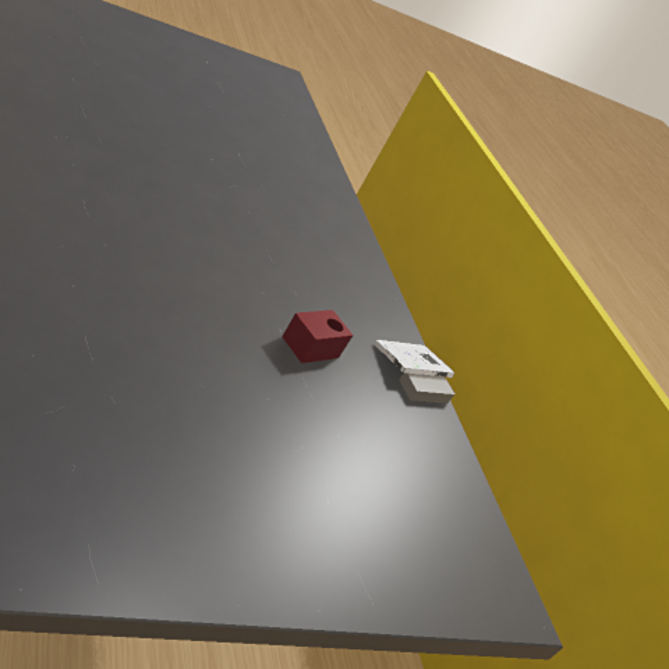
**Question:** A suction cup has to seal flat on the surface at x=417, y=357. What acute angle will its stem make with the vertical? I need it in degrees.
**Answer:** 15

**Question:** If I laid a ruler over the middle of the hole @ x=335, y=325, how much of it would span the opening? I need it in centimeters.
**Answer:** 2.5

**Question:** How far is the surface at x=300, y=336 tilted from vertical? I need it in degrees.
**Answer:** 0

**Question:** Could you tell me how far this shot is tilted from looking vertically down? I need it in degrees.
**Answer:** 58

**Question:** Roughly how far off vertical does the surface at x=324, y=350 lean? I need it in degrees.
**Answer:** 0

